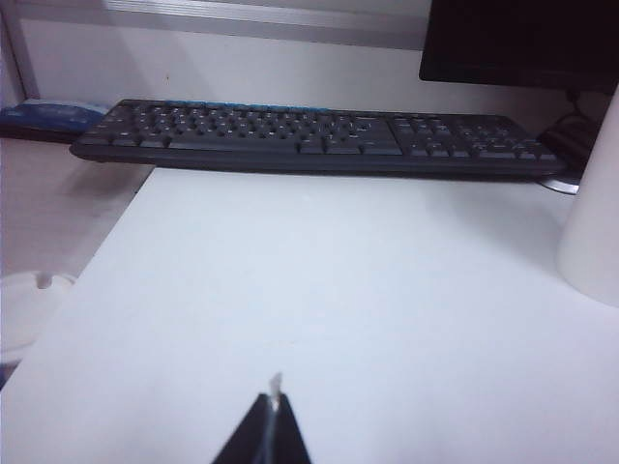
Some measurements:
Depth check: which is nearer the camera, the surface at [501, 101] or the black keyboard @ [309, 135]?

The black keyboard @ [309, 135] is nearer.

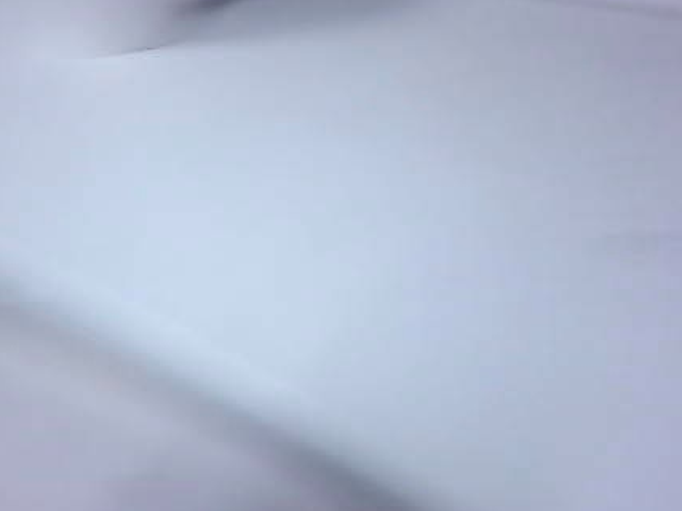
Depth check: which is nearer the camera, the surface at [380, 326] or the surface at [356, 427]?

The surface at [356, 427] is nearer.

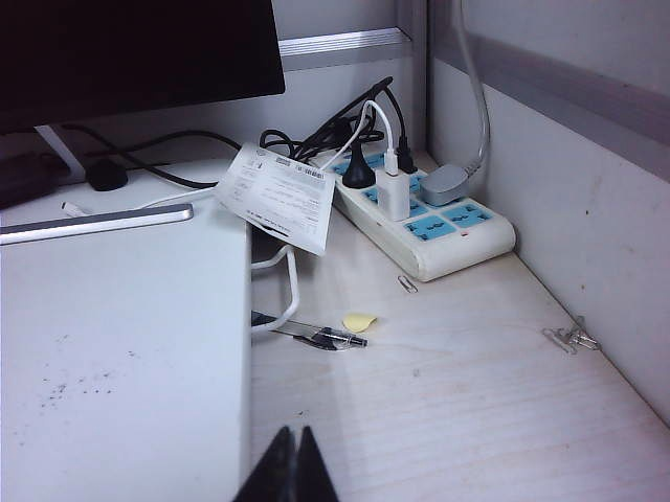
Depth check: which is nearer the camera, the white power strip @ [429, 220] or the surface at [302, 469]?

The surface at [302, 469] is nearer.

